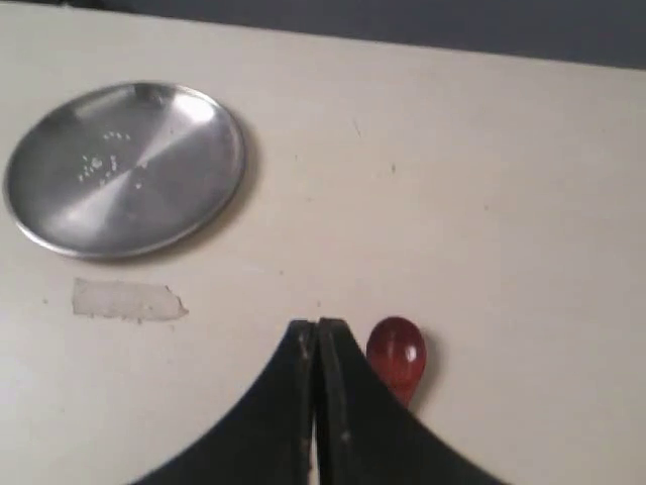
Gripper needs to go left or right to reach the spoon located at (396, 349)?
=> Right.
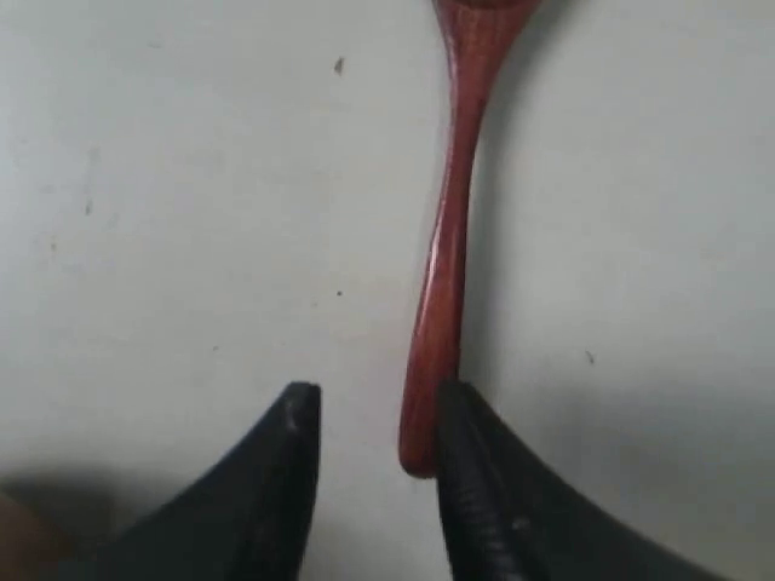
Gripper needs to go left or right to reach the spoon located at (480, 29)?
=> Right.
